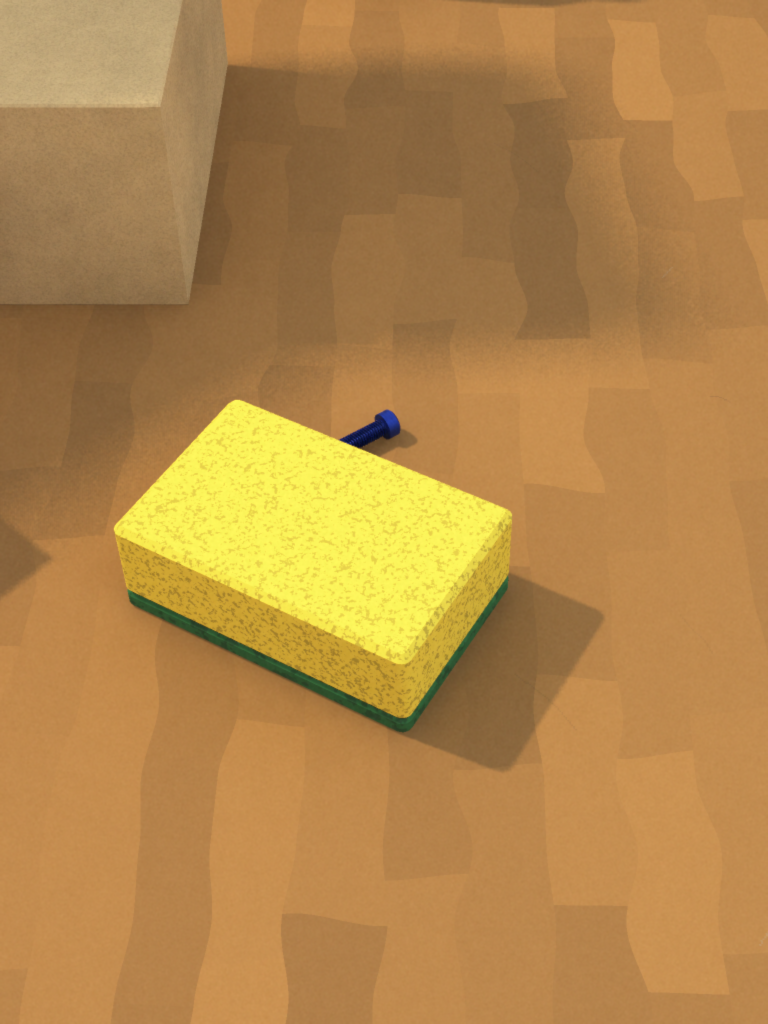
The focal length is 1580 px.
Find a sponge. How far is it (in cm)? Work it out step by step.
Pixel: (317, 561)
Edge pixels: (158, 479), (477, 632)
Apparent size = sqrt((477 - 158)^2 + (632 - 479)^2) = 354 px
True size: about 10.5 cm
Distance = focal length * true size / apparent size = 1580 * 10.5 / 354 = 46.9 cm
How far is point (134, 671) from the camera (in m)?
0.467
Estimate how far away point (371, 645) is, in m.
0.428
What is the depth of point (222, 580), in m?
0.446
